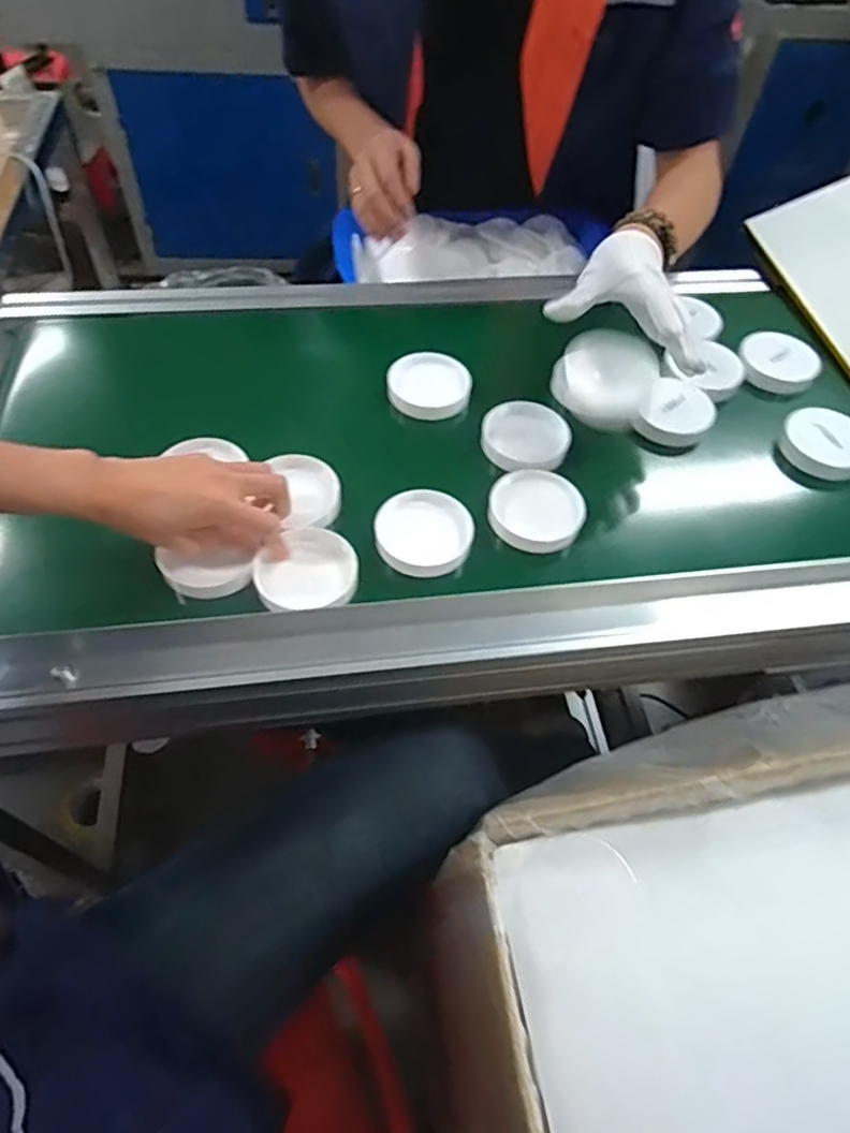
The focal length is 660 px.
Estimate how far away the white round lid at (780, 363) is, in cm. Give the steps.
Edge pixels: (741, 361), (822, 362)
True size ≈ 8.4 cm
Size in pixels = √((822 − 741)² + (362 − 361)²) = 81 px
Depth = focal length × true size ÷ size in pixels = 660 × 8.4 ÷ 81 = 68.4 cm
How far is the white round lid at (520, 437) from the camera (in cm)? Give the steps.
Edge pixels: (480, 436), (572, 436)
True size ≈ 8.5 cm
Size in pixels = 572 − 480 = 92 px
Depth = focal length × true size ÷ size in pixels = 660 × 8.5 ÷ 92 = 61.0 cm
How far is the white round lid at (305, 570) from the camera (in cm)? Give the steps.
Edge pixels: (252, 570), (359, 570)
True size ≈ 8.4 cm
Size in pixels = 359 − 252 = 107 px
Depth = focal length × true size ÷ size in pixels = 660 × 8.4 ÷ 107 = 51.8 cm
